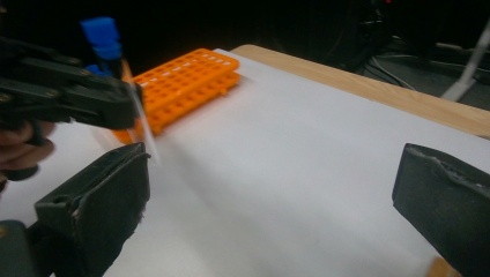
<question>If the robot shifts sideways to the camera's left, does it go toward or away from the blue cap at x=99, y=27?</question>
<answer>toward</answer>
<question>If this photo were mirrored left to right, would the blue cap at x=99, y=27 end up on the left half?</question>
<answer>no</answer>
